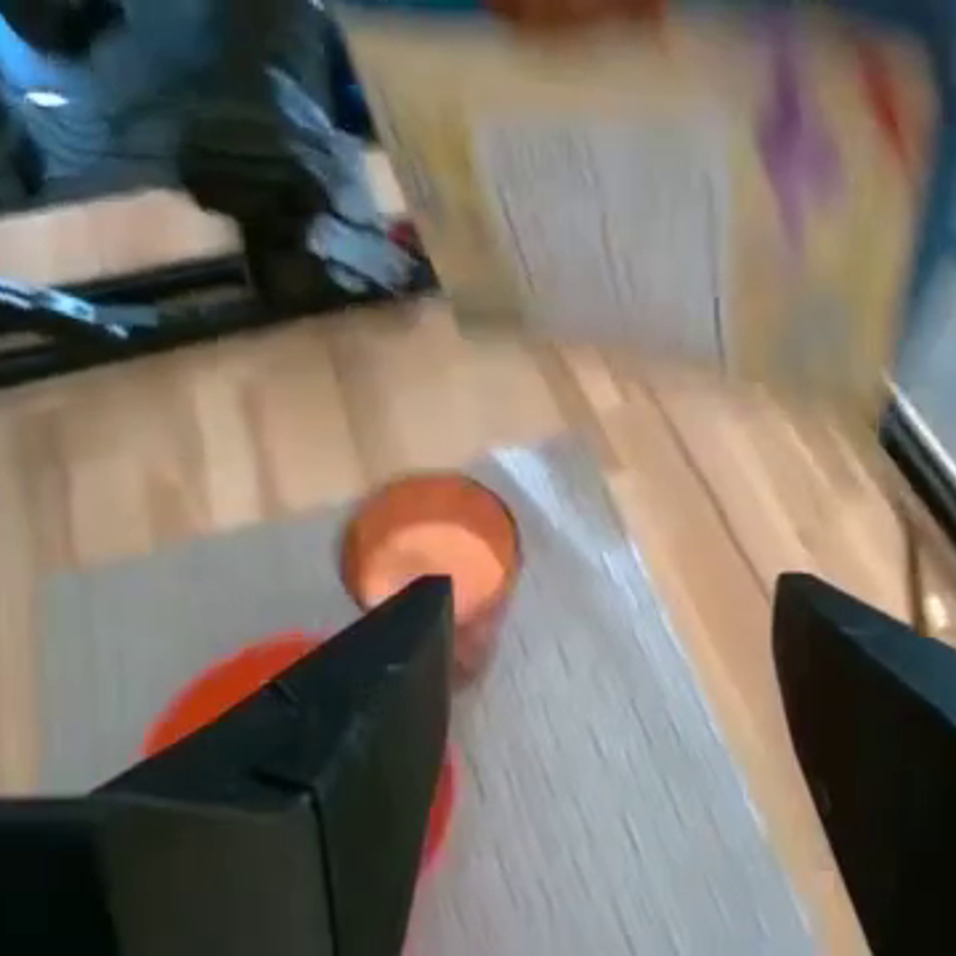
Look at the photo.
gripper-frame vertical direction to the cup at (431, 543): Down
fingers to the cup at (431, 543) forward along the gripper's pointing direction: 329 mm
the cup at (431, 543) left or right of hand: Left
